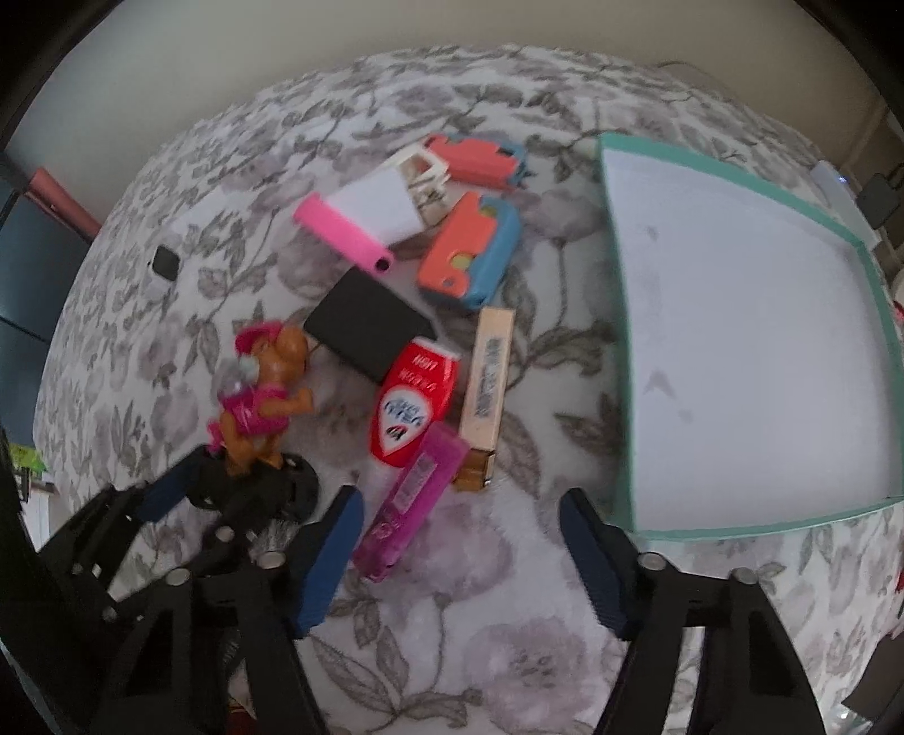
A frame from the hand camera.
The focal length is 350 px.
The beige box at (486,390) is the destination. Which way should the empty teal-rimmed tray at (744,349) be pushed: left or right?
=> Left.
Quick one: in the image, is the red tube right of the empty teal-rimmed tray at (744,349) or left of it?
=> Left.
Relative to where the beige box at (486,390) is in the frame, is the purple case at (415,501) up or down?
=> Down.
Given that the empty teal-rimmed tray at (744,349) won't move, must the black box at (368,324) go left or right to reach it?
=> Right.
